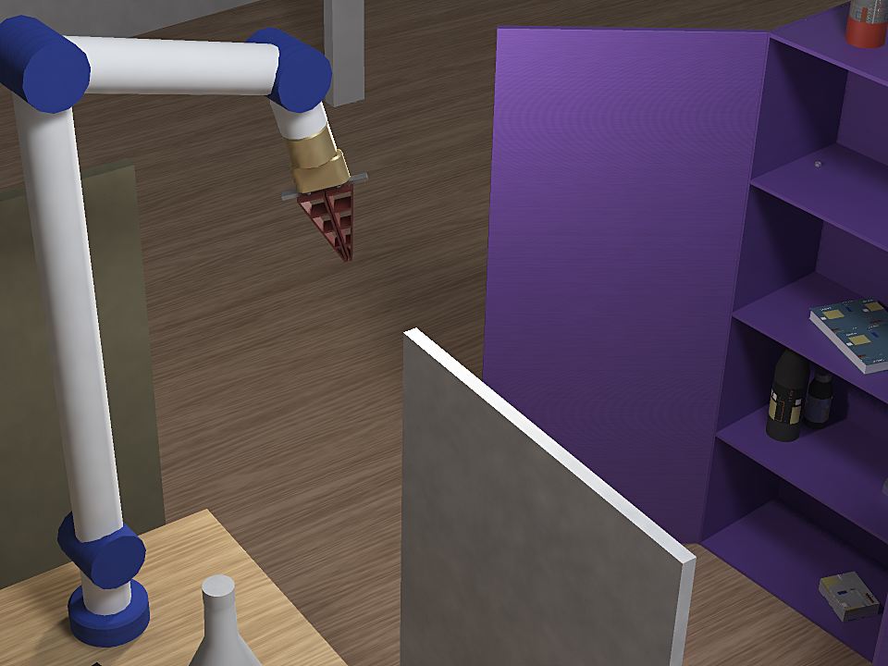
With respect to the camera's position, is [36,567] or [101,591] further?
[36,567]

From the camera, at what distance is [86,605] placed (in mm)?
1916

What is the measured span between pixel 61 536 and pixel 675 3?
12.747 feet

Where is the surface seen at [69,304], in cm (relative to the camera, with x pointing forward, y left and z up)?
(168.1, 37.1, 2.8)

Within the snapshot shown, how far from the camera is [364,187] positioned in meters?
4.30

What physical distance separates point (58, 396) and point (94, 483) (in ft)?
0.37

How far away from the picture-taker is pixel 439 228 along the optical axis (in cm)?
413.6

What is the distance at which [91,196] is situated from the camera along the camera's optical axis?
199.6cm

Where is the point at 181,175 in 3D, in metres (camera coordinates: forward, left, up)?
(4.337, 0.670, 0.403)

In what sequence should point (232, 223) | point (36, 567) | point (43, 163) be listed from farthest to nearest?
point (232, 223)
point (36, 567)
point (43, 163)

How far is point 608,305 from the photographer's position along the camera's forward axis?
2874 mm

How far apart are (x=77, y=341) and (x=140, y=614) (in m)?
0.38

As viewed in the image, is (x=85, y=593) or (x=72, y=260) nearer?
(x=72, y=260)

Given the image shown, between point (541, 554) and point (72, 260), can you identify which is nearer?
point (72, 260)

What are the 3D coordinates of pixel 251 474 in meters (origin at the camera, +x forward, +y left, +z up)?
(3.312, 0.376, -0.277)

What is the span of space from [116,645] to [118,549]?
129 millimetres

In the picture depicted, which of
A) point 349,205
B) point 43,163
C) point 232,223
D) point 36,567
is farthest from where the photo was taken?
point 232,223

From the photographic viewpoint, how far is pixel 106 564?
6.084 feet

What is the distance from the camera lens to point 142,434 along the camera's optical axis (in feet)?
7.26

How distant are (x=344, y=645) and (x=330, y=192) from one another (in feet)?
4.13

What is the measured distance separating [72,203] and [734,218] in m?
1.43

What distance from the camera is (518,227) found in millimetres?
2787

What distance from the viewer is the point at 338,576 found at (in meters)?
3.07
